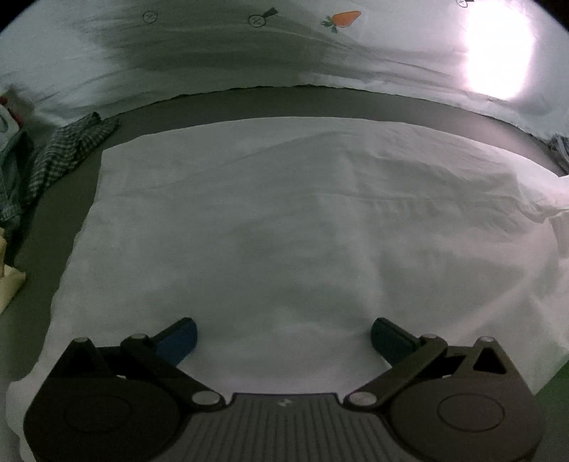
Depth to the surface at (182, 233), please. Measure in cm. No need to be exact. 19 cm.
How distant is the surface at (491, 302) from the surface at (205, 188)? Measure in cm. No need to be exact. 25 cm.
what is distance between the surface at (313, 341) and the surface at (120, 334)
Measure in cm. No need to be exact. 12 cm.
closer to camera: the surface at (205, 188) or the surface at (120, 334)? The surface at (120, 334).
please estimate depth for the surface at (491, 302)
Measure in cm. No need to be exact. 15 cm.
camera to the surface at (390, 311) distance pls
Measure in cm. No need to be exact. 15 cm.
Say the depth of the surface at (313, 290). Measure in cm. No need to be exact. 16 cm.
